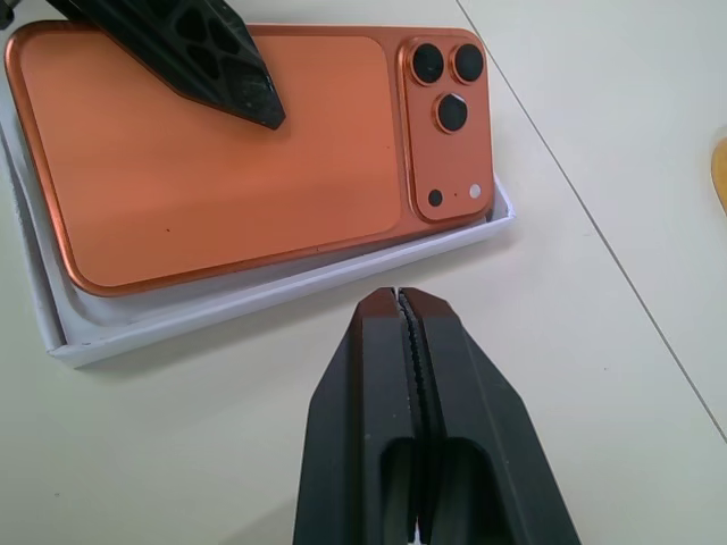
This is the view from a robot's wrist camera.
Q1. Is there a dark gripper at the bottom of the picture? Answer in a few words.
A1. Yes, there is.

Q2. Any idea how far pixel (373, 68) is from the box near (284, 298)? Answer in inches. Tell me briefly.
A2. That's roughly 3.5 in.

Q3. Which one's nearer, the box near (284, 298) or pixel (75, 137)? Tell me briefly.
A3. Looks like pixel (75, 137).

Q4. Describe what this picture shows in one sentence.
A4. A robot's wrist camera looks down past its dark gripper at an orange phone lying camera-side up in an open white box on a pale surface, with another dark gripper-like part reaching over it.

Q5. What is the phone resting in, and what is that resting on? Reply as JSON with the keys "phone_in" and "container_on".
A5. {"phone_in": "open white box", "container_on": "pale flat surface"}

Q6. Checking: how far is pixel (225, 351) from pixel (25, 124)? Answer in inches. Tell me briefly.
A6. approx 3.5 in

